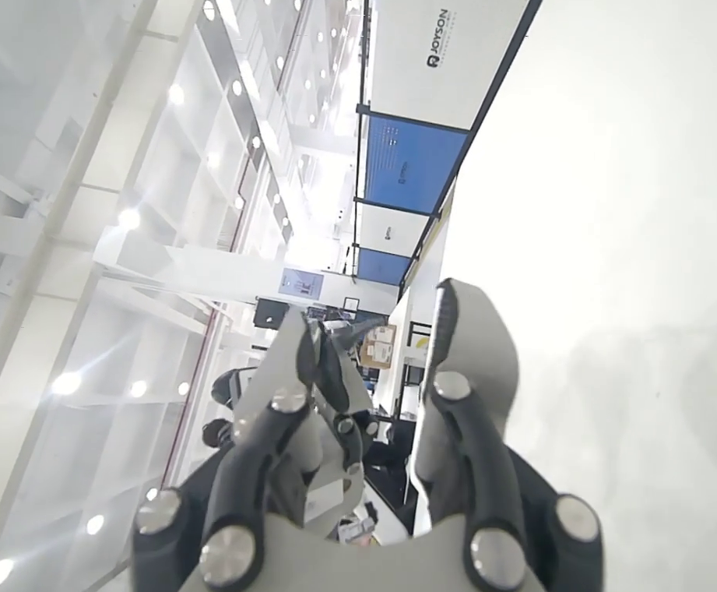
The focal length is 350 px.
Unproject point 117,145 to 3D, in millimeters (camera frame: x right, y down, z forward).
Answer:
(-2110, -1329, 3421)

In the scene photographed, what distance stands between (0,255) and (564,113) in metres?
4.177

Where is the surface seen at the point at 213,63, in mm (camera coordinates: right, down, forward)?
(-1635, -2688, 4368)

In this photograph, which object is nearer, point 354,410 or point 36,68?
point 354,410

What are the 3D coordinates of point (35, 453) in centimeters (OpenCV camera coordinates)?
(-280.5, 140.3, 335.1)

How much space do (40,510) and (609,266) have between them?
194.14 inches

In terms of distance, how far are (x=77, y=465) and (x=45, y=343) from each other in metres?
1.520

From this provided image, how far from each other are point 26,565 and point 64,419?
1.379m

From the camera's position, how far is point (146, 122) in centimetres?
347.0

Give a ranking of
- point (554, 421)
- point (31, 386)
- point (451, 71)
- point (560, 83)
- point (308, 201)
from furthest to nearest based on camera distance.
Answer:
point (308, 201) → point (31, 386) → point (451, 71) → point (560, 83) → point (554, 421)

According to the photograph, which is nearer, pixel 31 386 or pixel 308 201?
pixel 31 386

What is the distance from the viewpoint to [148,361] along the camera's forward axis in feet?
14.243

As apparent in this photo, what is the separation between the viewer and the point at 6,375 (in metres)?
3.014

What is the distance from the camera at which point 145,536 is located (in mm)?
67

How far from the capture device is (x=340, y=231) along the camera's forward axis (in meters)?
5.675

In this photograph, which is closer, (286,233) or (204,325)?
(204,325)

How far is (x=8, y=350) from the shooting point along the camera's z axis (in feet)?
9.950

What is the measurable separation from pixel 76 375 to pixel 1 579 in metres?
1.784

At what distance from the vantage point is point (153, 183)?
3.925 meters

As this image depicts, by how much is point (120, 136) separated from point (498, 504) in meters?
4.242

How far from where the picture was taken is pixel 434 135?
2453 mm

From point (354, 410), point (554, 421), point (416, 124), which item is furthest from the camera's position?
point (416, 124)

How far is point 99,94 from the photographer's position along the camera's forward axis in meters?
3.576
